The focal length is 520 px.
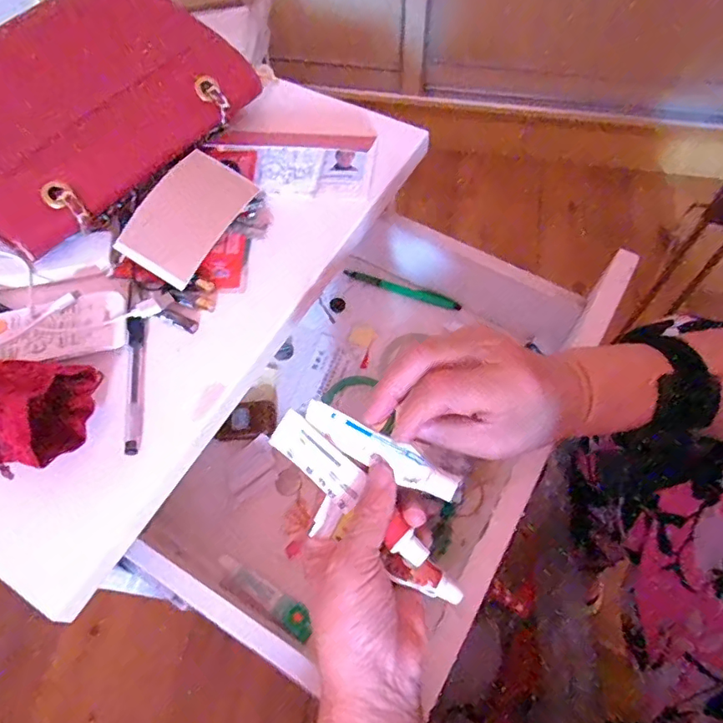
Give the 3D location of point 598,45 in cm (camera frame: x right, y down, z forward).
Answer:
(42.4, -56.6, 93.9)

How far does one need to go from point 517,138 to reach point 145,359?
946mm

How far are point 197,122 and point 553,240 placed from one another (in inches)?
34.60

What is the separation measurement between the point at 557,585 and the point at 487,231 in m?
0.826

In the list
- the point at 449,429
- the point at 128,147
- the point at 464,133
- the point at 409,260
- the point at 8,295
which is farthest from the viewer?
the point at 464,133

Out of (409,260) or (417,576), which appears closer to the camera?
(417,576)

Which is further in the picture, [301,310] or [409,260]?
[409,260]

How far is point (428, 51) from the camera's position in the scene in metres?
1.048

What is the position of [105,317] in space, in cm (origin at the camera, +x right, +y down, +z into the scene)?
(-18.5, -3.2, 37.9)

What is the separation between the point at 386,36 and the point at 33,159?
0.817m

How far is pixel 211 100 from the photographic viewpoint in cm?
46.2

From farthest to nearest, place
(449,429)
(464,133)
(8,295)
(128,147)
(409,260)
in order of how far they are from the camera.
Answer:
(464,133)
(409,260)
(128,147)
(8,295)
(449,429)

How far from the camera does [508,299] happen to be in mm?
531

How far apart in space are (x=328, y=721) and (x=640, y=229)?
1.062 m

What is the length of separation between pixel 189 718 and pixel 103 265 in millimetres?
653

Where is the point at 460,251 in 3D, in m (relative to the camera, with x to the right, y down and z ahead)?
(0.098, -0.109, 0.520)

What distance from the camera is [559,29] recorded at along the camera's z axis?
3.059 ft

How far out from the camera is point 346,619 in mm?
263

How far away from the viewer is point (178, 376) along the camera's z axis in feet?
1.235

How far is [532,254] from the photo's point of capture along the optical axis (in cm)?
117.7

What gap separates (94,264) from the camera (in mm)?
421

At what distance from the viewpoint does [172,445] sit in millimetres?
356

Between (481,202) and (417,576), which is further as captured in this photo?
(481,202)
